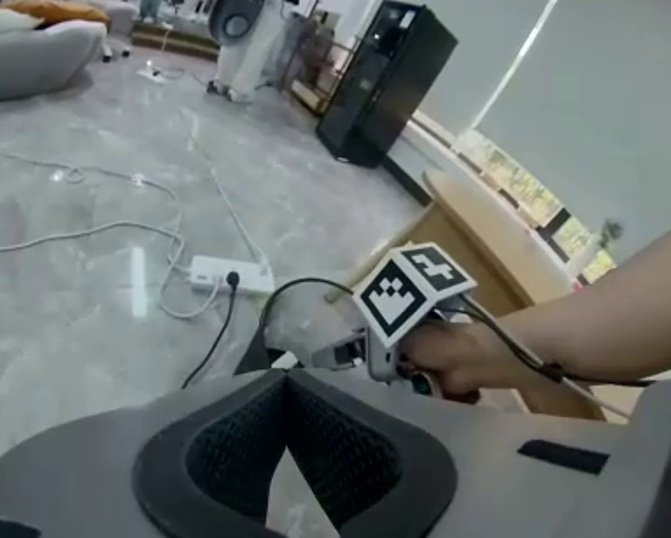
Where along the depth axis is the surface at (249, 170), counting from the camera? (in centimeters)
105.7
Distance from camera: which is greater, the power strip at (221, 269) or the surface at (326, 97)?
surface at (326, 97)
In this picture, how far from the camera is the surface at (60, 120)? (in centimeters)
61.7
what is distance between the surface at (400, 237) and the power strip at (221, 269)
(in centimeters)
45.5
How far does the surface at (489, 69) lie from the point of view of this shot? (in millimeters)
1494
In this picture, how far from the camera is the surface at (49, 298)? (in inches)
14.2
